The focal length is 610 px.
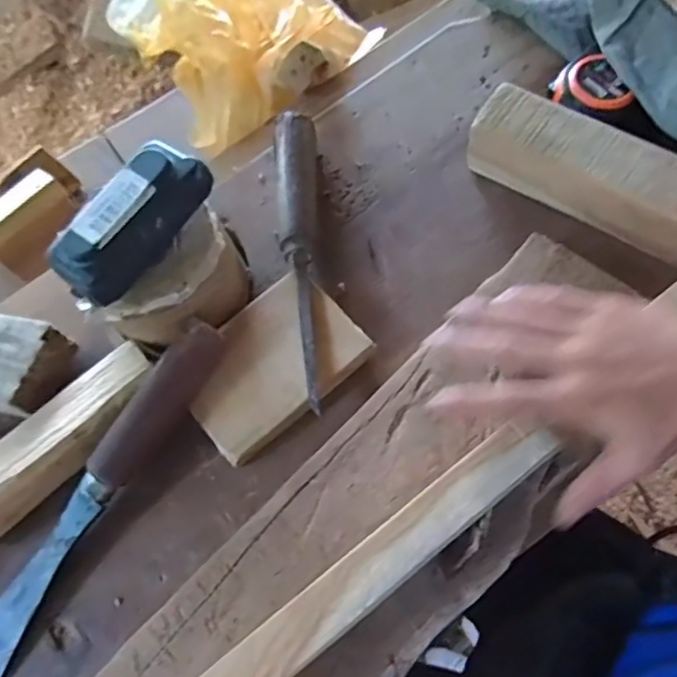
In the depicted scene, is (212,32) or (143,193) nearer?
(143,193)

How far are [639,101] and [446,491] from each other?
1.004ft

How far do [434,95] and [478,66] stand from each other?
47 millimetres

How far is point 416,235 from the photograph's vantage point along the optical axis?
1.516 ft

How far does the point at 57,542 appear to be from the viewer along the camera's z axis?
15.49 inches

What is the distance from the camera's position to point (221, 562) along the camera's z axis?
0.363m

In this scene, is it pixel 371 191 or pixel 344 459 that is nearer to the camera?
pixel 344 459

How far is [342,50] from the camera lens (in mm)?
676

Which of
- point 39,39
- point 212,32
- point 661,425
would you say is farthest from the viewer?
point 39,39

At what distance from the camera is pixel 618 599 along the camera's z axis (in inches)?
15.82

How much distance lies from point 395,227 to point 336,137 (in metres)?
0.100

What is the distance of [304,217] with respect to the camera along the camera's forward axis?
0.449 m

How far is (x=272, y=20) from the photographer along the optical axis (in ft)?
1.930

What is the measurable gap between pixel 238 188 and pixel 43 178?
187mm

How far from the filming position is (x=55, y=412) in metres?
0.415

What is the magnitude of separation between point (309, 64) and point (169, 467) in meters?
0.351

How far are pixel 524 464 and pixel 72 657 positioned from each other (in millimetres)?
302

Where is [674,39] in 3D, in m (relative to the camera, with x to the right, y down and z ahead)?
(0.229, -0.202, 0.413)

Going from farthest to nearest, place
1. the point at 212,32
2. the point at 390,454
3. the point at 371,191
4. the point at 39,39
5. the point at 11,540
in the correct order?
the point at 39,39, the point at 212,32, the point at 371,191, the point at 11,540, the point at 390,454

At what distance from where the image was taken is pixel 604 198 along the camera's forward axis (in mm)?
409

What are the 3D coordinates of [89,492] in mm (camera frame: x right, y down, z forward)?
(-155, 97, 390)

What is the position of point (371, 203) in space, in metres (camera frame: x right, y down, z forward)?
(0.027, -0.103, 0.478)
